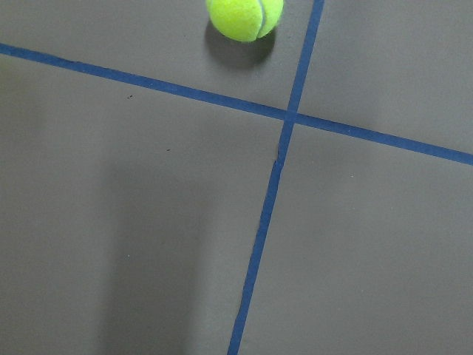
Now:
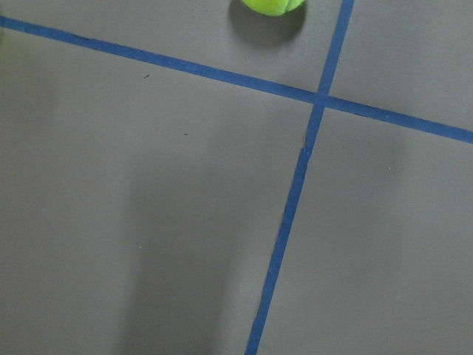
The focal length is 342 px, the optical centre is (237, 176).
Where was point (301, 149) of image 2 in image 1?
[274, 161]
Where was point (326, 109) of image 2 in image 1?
[295, 124]
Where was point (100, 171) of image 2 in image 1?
[87, 186]
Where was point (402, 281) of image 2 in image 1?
[366, 276]
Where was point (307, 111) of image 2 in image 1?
[279, 127]
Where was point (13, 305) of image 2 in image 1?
[7, 316]
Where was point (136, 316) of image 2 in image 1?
[126, 319]
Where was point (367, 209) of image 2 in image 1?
[334, 214]
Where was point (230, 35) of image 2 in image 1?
[206, 58]
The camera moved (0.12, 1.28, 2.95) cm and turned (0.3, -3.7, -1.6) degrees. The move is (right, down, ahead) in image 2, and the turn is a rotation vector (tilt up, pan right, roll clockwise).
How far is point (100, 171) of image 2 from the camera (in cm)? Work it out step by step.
Match in image 1: (87, 186)
Lens distortion: small
Without the rotation = (87, 186) rotated by (-0.3, 3.7, 1.6) degrees = (112, 184)
Shift in y = 184 − 171 = 13 px
Pixels from centre = 184 − 176 = 8 px
Depth = (focal length × move down − pixels from centre × move ahead) ÷ shift = (342 × 1.28 − 8 × 2.95) ÷ 13 = (437.76 − 23.6) ÷ 13 = 414.16 ÷ 13 = 31.9 cm
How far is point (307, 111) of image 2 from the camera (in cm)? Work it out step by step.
Match in image 1: (279, 127)
Lens distortion: small
Without the rotation = (279, 127) rotated by (-0.3, 3.7, 1.6) degrees = (303, 130)
Shift in y = 130 − 111 = 19 px
Pixels from centre = 130 − 176 = -46 px
Depth = (focal length × move down − pixels from centre × move ahead) ÷ shift = (342 × 1.28 − (-46) × 2.95) ÷ 19 = (437.76 − (-135.7)) ÷ 19 = 573.46 ÷ 19 = 30.2 cm
